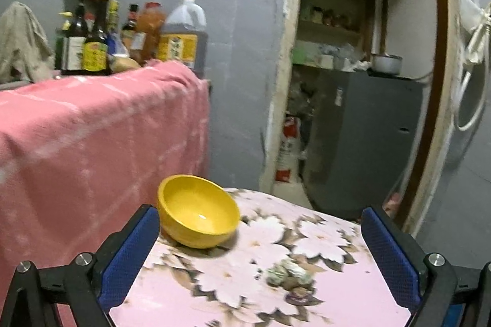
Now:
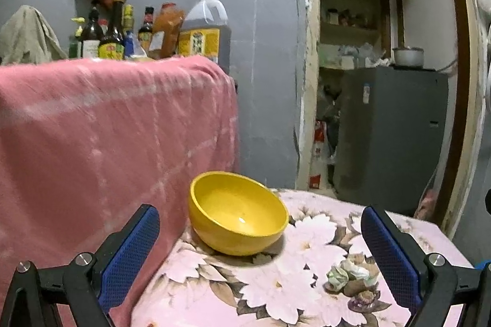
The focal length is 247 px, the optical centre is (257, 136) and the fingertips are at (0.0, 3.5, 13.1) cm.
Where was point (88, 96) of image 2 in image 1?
[79, 130]
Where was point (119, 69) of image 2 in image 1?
[101, 99]
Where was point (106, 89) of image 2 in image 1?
[92, 121]
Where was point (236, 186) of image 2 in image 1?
[199, 188]
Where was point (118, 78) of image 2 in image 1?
[101, 109]
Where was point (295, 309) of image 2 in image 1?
[239, 296]
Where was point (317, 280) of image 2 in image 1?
[261, 274]
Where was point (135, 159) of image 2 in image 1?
[115, 171]
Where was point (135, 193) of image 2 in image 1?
[114, 197]
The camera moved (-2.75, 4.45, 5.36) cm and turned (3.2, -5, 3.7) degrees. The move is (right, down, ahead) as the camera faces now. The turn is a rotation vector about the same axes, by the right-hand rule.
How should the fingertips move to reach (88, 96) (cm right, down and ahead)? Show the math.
In image 1: (79, 130)
Lens distortion: too large to triangulate
Depth ≈ 14.5 cm
Right of the camera ≈ -12.1 cm
Down from the camera ≈ -2.9 cm
Offset = (right, down, depth) - fingertips = (-12.1, -2.9, 14.5) - (0.0, 3.5, 13.1) = (-12.1, -6.4, 1.4) cm
Between the fingers? no
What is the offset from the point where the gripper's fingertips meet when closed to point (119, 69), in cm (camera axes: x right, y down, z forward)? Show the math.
In image 1: (101, 99)
Lens distortion: too large to triangulate
Depth ≈ 18.7 cm
Right of the camera ≈ -12.2 cm
Down from the camera ≈ -6.0 cm
Offset = (right, down, depth) - fingertips = (-12.2, -6.0, 18.7) - (0.0, 3.5, 13.1) = (-12.2, -9.5, 5.6) cm
Between the fingers? no
